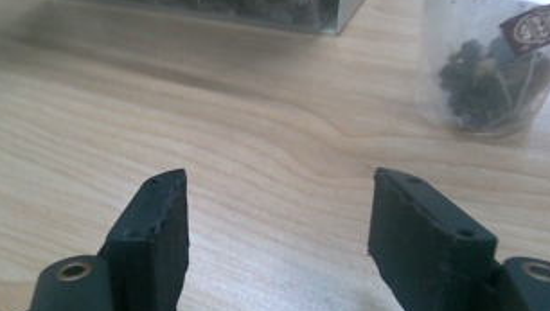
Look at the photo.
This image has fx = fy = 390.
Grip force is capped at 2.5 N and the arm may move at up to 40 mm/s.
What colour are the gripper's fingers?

The gripper's fingers are black.

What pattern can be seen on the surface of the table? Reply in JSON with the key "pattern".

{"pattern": "wood grain"}

Find which of point <405, 117> and the cup near <500, 60> lies farther from the camera.

Point <405, 117>

Depth estimate for point <432, 310>, please.

2.9 in

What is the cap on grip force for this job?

2.5 N

Can you tell how far point <367, 108> is from the camera?

7.3 in

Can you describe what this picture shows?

Two gripper fingers reach over a light wooden surface, with a clear container of dark contents at the upper right and part of another clear container at the top edge.

